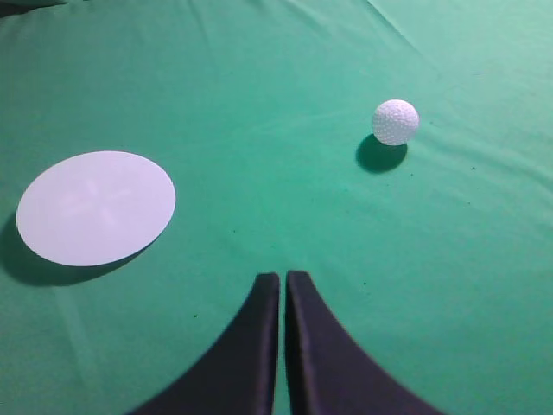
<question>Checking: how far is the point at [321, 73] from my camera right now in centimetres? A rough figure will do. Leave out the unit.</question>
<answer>47</answer>
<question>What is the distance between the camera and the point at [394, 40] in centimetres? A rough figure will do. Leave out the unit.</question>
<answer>51</answer>
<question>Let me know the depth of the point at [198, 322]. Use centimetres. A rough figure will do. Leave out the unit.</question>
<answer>28</answer>
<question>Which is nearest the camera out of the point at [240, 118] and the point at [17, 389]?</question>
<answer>point at [17, 389]</answer>
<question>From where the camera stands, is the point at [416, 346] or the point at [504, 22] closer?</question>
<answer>point at [416, 346]</answer>
